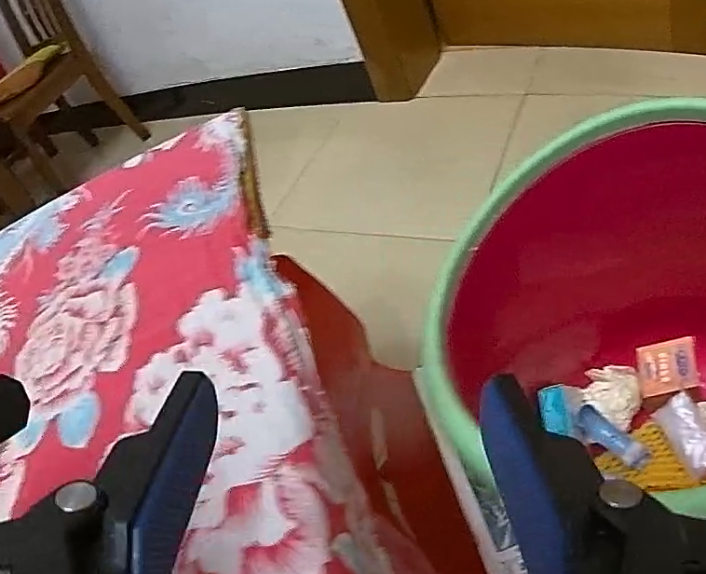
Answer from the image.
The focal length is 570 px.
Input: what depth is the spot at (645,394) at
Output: That's 41.0 cm.
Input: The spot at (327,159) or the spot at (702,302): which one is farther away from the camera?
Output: the spot at (327,159)
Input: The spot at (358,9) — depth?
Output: Roughly 128.8 cm.
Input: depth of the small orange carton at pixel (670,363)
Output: Approximately 40.7 cm.
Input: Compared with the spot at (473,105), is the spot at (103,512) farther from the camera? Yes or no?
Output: no
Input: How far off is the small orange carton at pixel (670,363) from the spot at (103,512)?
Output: 44.1 cm
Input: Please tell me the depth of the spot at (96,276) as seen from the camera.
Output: 38.9 cm, roughly.
